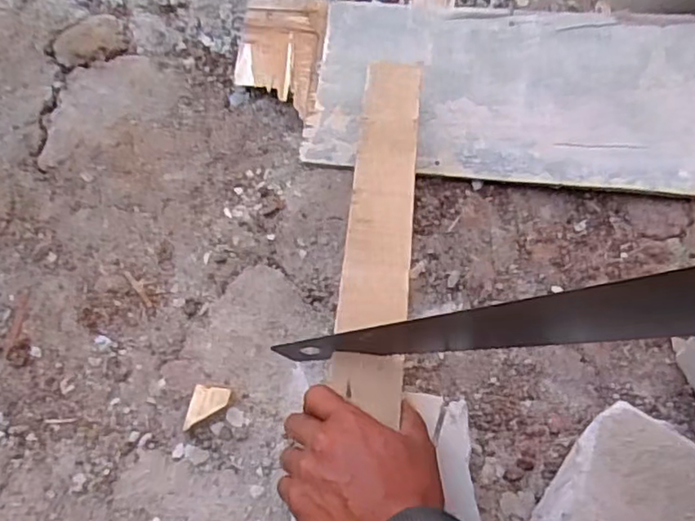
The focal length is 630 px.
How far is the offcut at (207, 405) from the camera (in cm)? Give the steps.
Edges: (183, 430), (230, 389)
Actual span ≈ 5.6 cm
Apparent span = sqrt((230 - 183)^2 + (430 - 389)^2) = 62 px
Distance from the camera = focal length * actual span / apparent span = 630 * 5.6 / 62 = 56.9 cm
